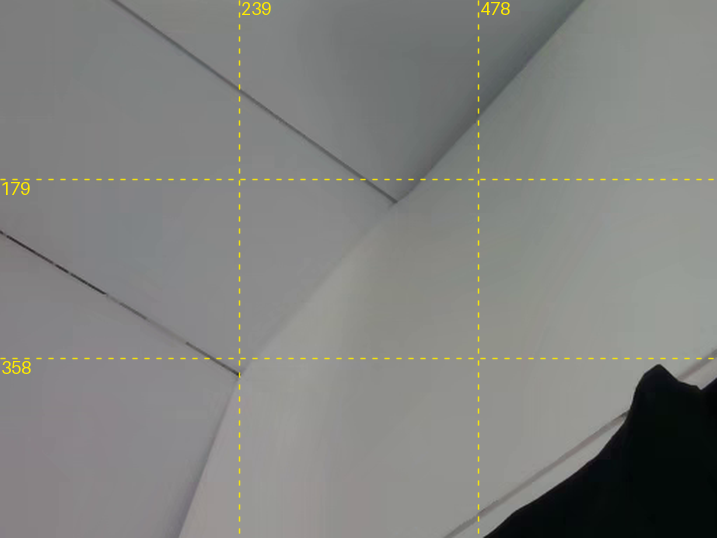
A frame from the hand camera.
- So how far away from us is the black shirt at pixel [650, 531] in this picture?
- 36.9 cm.
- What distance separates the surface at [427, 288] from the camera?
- 78.9 cm.
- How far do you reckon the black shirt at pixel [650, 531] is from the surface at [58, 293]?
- 92.3 cm.
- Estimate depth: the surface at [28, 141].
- 102.8 cm.
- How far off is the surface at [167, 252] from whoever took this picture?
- 110.9 cm.
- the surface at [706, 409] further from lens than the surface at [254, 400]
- Nope.
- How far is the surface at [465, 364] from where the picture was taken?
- 62.5 cm.
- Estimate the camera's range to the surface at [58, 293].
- 112.5 cm.
